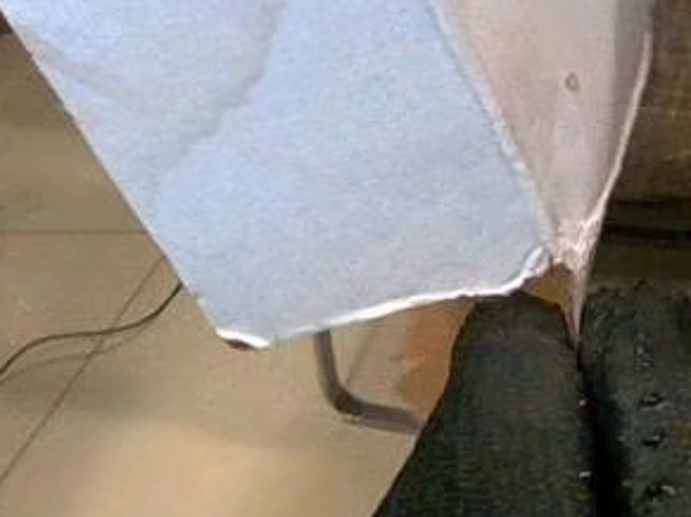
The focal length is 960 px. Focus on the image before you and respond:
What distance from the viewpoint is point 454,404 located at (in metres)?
0.09

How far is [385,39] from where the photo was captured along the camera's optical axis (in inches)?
3.09

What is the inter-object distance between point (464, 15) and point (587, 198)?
24mm

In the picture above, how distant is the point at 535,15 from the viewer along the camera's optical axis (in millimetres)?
88

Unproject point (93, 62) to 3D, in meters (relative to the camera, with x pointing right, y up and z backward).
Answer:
(-0.019, 0.016, -0.079)

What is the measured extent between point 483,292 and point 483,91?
0.061 ft

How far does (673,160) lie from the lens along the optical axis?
711 mm

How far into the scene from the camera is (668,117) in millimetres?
720

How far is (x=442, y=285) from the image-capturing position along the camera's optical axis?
0.09 m

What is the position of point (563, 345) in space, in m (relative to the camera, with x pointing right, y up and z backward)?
(0.021, -0.008, -0.091)

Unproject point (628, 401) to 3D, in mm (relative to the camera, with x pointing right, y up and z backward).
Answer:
(24, -12, -78)

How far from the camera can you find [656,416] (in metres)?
0.07

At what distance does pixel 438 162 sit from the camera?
8.3 cm

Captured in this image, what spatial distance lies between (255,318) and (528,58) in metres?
0.04

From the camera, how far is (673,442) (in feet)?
0.23
